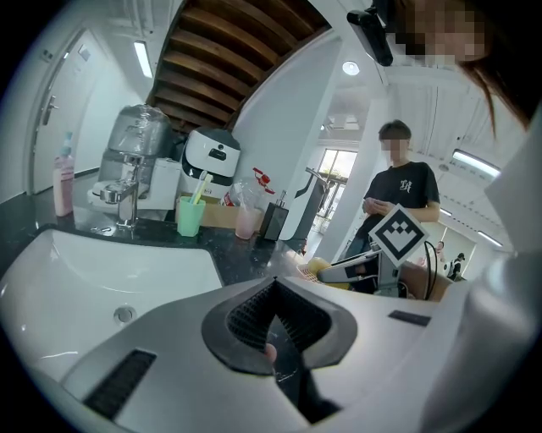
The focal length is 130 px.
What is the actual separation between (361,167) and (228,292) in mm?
1634

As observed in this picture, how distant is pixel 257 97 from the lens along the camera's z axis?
4.999 ft

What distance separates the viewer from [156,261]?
19.4cm

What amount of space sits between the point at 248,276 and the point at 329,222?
1.38 metres

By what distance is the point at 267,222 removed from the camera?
45.9 centimetres

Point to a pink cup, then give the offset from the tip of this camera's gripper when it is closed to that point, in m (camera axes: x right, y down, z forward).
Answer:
(248, 222), offset (-0.084, -0.026, 0.295)

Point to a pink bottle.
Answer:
(62, 187)

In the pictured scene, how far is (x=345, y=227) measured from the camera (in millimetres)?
1283

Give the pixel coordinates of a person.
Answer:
(399,198)

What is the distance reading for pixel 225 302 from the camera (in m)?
0.06

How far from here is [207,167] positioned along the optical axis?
1.07 meters

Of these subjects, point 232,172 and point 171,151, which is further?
point 171,151

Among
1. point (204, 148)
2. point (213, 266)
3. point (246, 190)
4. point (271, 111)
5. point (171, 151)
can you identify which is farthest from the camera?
point (171, 151)

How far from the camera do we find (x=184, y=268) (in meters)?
0.21

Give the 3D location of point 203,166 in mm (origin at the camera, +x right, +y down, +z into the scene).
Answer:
(-626, -442, 1049)

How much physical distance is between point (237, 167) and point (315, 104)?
42.81 inches

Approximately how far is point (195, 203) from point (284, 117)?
1.09 m

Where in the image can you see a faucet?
(127, 198)

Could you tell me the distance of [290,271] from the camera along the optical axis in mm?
323

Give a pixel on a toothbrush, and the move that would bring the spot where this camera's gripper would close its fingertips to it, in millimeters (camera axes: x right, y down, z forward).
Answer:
(199, 192), offset (-211, -115, 217)

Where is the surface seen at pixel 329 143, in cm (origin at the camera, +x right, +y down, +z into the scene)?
(269.7, -337.2, 531.2)

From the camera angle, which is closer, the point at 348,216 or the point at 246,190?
the point at 246,190
